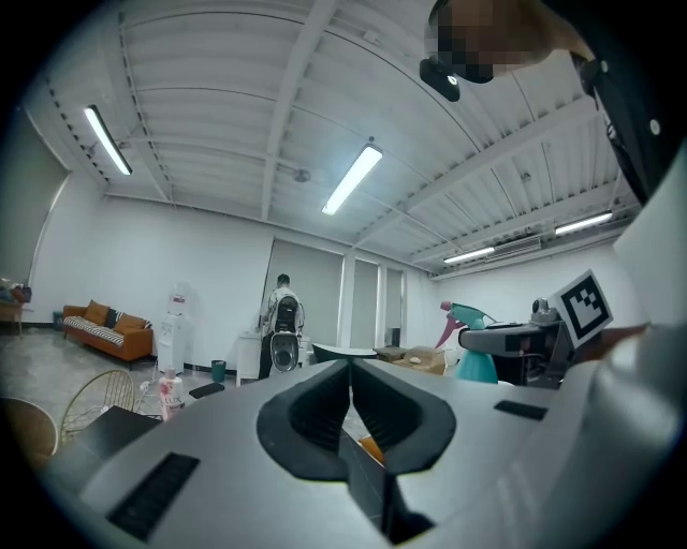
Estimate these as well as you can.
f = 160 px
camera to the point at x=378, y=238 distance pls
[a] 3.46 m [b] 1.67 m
a

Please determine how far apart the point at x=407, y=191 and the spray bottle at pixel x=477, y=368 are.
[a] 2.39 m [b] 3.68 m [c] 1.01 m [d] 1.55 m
a

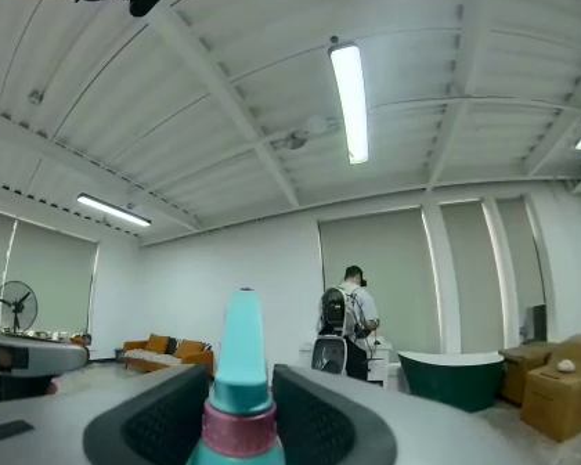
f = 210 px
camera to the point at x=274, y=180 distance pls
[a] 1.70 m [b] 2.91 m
b

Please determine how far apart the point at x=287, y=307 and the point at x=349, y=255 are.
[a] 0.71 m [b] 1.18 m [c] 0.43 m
b

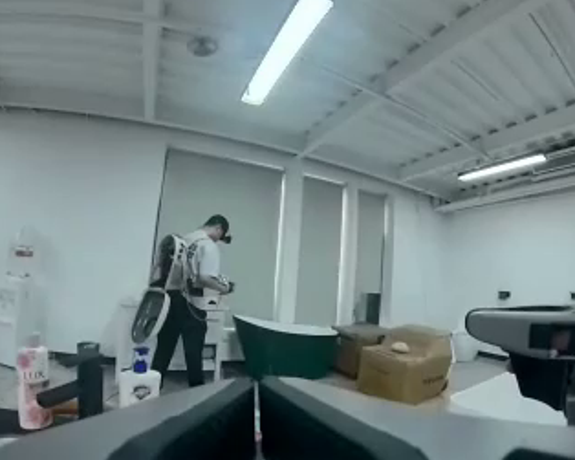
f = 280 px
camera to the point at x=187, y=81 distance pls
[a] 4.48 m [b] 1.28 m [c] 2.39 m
c

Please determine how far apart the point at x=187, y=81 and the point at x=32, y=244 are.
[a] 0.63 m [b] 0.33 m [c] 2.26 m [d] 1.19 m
c

